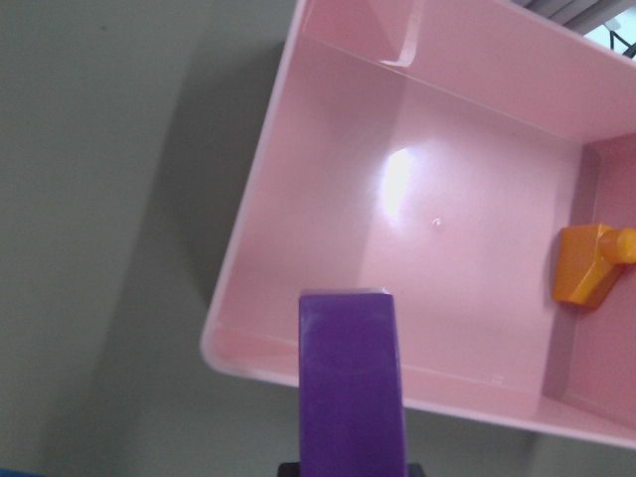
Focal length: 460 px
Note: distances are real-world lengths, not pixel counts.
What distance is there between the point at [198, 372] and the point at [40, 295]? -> 0.109 m
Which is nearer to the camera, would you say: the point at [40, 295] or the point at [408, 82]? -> the point at [40, 295]
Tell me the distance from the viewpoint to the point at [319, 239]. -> 0.338 m
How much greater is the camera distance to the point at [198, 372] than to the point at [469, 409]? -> 0.056 m
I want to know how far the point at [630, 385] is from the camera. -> 0.341 m
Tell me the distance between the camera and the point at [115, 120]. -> 0.307 m
